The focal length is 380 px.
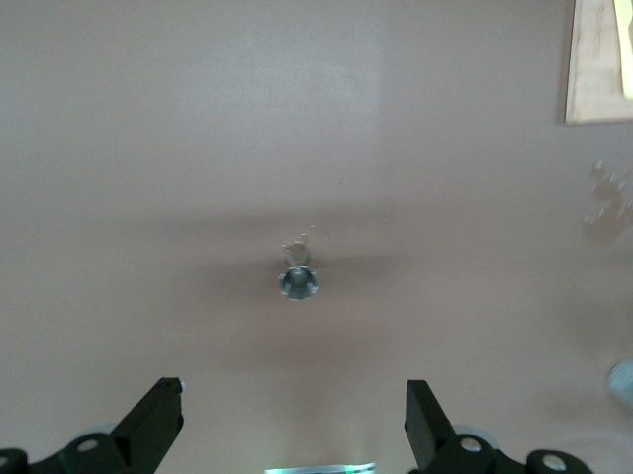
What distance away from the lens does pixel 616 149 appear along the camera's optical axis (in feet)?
1.917

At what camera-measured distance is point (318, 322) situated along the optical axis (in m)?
0.626

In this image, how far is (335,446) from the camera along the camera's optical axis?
69.5cm

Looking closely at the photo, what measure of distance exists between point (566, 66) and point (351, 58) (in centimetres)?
31.2

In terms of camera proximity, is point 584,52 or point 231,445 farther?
point 231,445

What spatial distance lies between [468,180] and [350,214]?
18.7 cm

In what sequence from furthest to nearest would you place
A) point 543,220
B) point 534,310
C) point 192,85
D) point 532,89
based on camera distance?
point 534,310, point 543,220, point 532,89, point 192,85

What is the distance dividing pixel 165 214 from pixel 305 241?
0.210 m

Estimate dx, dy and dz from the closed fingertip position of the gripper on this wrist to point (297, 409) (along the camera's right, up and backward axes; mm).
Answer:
(-29, -232, -504)

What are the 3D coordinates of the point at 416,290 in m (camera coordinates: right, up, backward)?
(0.159, -0.081, -0.624)

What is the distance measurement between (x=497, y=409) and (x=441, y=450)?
0.710 m

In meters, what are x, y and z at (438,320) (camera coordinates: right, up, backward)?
(0.200, -0.133, -0.642)

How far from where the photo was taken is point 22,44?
1.611 ft

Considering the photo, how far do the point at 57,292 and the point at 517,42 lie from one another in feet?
2.524

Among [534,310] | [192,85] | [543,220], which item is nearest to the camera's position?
[192,85]

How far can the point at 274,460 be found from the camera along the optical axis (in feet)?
2.275

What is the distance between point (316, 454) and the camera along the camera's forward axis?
27.43 inches

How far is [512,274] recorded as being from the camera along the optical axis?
2.062 ft

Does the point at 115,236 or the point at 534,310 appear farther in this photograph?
the point at 534,310

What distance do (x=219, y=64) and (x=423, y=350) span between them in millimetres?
547

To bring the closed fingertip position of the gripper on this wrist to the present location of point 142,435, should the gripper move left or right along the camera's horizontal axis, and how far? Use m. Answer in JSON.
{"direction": "left", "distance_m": 0.045}

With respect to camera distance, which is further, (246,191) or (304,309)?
(304,309)

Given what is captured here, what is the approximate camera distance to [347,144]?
1.818 feet

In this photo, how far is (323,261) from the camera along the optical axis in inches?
23.58

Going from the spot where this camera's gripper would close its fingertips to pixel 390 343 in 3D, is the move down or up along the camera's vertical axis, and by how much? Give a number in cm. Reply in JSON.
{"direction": "down", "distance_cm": 11.0}

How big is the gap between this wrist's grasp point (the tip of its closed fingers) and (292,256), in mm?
431

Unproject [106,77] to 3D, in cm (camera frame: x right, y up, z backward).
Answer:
(-28.5, 21.9, -50.8)
